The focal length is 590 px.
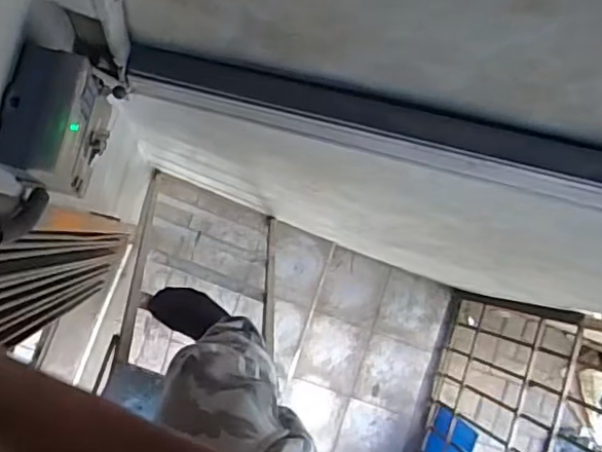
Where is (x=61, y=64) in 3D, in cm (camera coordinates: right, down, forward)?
(-23.8, -16.0, 55.6)

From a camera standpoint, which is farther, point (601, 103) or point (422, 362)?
point (422, 362)

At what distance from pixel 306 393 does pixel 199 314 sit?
139.0 centimetres

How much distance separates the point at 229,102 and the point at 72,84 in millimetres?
228

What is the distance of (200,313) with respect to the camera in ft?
4.17

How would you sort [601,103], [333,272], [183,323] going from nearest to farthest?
1. [601,103]
2. [183,323]
3. [333,272]

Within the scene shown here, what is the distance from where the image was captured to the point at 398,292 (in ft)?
8.98

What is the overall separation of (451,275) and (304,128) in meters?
1.63

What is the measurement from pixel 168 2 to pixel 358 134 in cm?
26.8

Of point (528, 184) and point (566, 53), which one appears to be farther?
point (528, 184)

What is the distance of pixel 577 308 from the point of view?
192.0cm

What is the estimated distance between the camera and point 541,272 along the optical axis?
186.5 centimetres

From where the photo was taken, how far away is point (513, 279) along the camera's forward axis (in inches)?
77.89

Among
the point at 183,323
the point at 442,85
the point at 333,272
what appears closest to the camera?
the point at 442,85

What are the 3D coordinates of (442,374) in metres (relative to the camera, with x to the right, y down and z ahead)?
(0.619, 0.651, 2.765)

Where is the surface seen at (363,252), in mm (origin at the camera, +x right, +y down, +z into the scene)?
(267, 109, 2667)

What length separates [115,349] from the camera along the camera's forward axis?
3.419 feet

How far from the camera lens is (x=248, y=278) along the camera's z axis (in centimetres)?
236.5

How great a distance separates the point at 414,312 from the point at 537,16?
246.4cm

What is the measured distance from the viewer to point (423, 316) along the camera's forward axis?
2.78 metres

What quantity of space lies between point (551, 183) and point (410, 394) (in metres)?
2.28

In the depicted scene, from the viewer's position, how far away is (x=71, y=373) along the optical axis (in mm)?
2217

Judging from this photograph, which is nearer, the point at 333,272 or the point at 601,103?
the point at 601,103
